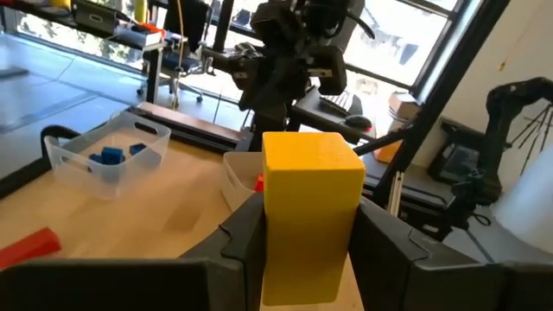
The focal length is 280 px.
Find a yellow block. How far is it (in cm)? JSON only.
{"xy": [314, 168], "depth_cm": 8.1}
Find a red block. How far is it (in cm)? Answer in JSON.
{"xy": [39, 244], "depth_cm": 38.8}
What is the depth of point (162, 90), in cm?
320.7
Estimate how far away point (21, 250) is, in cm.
38.1
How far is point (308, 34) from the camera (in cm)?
41.6
